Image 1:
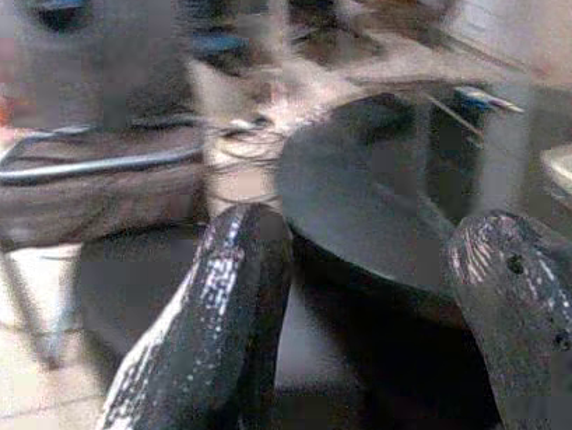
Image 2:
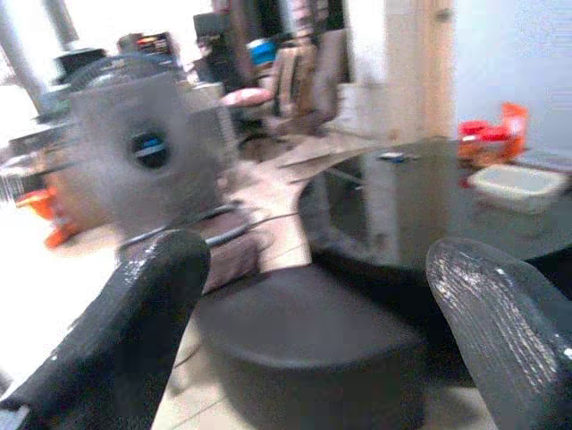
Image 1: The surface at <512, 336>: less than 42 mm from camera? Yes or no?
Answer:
no
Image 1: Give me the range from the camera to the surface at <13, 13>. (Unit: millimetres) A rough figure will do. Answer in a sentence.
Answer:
Along the camera's viewing axis, the surface at <13, 13> is 960 mm out.
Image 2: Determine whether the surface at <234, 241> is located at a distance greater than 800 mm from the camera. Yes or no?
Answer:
yes
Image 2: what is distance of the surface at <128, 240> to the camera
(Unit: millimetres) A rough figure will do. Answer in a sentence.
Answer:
From the lens, the surface at <128, 240> is about 1094 mm away.
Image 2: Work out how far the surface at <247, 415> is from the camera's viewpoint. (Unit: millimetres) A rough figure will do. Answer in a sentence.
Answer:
The camera sees the surface at <247, 415> at a depth of 906 mm.
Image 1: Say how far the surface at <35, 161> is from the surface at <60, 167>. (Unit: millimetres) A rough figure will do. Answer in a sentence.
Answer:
The 3D distance between the surface at <35, 161> and the surface at <60, 167> comes to 68 mm.
